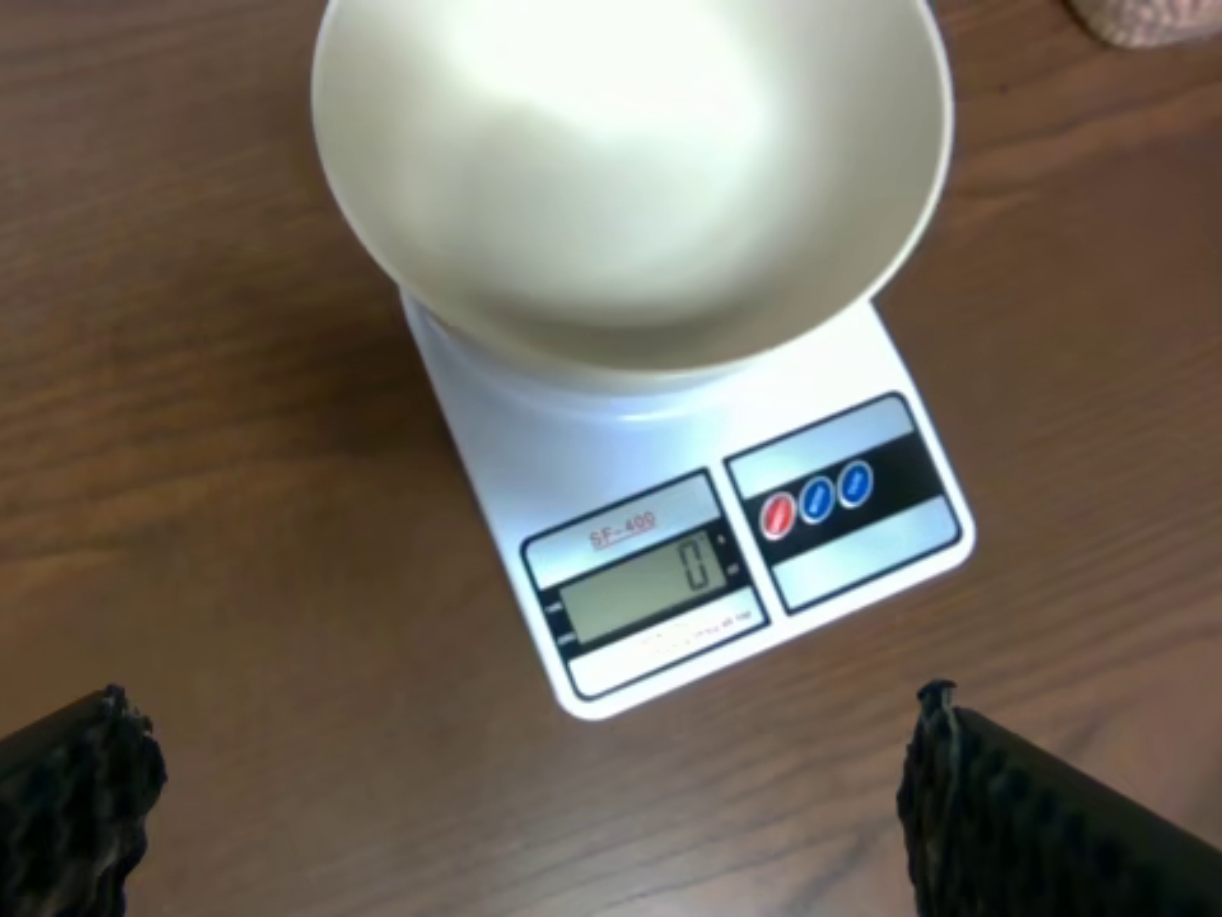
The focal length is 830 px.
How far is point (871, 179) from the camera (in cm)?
23.2
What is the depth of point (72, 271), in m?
0.31
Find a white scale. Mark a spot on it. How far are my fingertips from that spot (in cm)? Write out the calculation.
Where the fingertips would meet: at (528, 752), depth: about 9.5 cm
White scale: at (719, 510), depth: about 27.2 cm
Ahead = object depth - fingertip depth = 27.2 - 9.5 = 17.7 cm
Right of the fingertips: about 6.1 cm
Down from the fingertips: about -1.7 cm
Distance = sqrt(ahead^2 + right^2 + down^2) = sqrt(17.7^2 + 6.1^2 + (-1.7)^2) = 18.8 cm
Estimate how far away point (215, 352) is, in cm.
30.2
